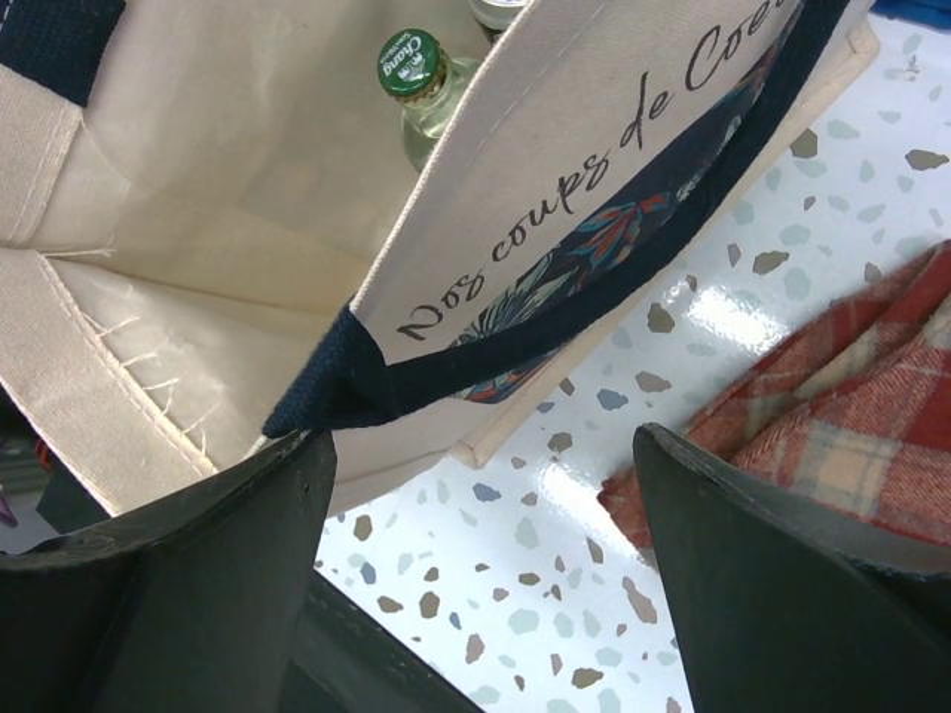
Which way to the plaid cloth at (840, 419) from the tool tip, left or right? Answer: Confirmed: right.
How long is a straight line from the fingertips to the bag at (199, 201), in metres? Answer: I'd put it at 0.178 metres.
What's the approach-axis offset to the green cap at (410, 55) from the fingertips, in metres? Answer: Approx. 0.154 metres.
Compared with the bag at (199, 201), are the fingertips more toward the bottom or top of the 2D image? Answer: The fingertips are nearer the bottom of the 2D image than the bag at (199, 201).
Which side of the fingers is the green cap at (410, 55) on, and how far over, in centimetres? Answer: 2.8 centimetres left, roughly.
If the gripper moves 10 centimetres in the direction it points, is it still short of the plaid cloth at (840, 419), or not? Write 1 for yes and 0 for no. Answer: 0
